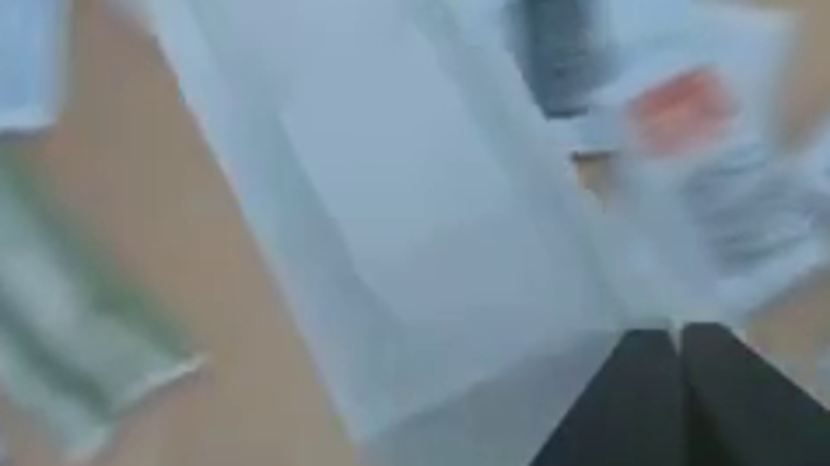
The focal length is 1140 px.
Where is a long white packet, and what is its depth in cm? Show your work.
Position in the image: (418, 208)
Endpoints: (261, 248), (524, 94)
Span in the image = √((524 − 261)² + (248 − 94)²) = 305 px
Real span ≈ 3.2 cm
Depth = focal length × real span / span in the image = 1140 × 3.2 / 305 = 12.0 cm
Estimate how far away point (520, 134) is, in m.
0.117
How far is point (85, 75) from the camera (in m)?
0.280
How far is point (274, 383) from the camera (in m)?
0.255
